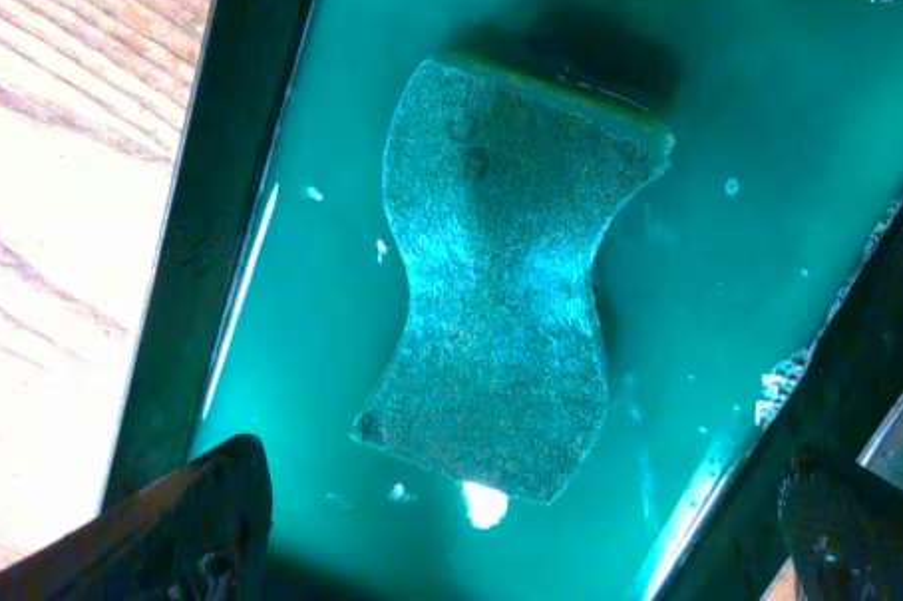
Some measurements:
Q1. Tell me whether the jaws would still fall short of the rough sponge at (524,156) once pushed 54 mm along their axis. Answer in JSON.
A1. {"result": true}

